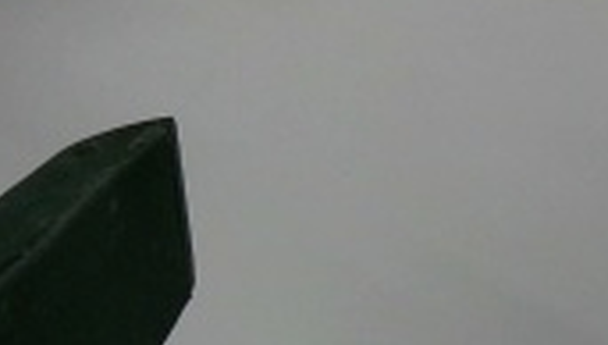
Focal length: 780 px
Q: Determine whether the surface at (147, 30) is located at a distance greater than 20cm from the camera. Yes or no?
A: yes
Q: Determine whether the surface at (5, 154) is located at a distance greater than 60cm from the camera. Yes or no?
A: no
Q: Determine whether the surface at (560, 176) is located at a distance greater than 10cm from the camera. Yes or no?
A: yes
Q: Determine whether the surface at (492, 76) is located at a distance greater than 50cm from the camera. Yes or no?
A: no
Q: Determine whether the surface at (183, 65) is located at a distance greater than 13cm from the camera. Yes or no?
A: yes
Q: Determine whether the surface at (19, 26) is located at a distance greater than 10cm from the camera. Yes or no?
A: yes
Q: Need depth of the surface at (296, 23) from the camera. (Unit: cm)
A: 31.7cm from the camera.
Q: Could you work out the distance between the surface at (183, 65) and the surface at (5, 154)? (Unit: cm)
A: That's roughly 6.8cm.
